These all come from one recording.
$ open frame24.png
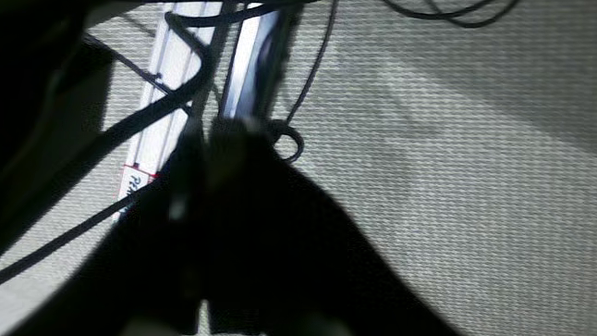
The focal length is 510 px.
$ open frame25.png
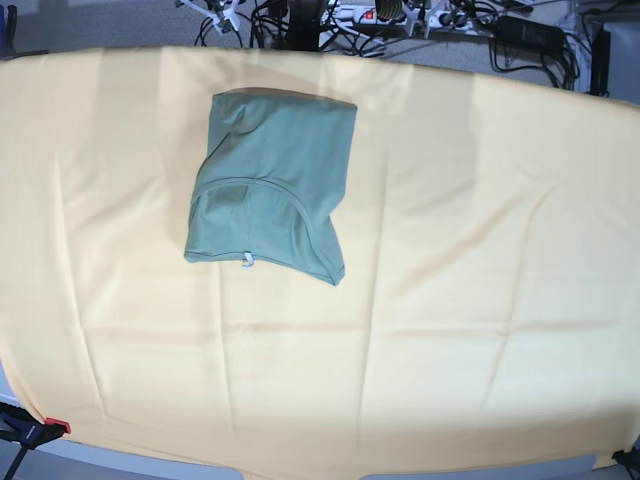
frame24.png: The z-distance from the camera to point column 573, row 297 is 0.73 metres.
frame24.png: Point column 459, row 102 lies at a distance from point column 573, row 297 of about 0.33 metres.
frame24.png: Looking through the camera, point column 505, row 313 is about 0.76 metres away.
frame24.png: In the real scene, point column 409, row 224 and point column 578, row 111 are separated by 0.23 metres, point to point.
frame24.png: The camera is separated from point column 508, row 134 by 0.63 metres.
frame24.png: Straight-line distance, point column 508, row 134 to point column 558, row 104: 0.06 metres.
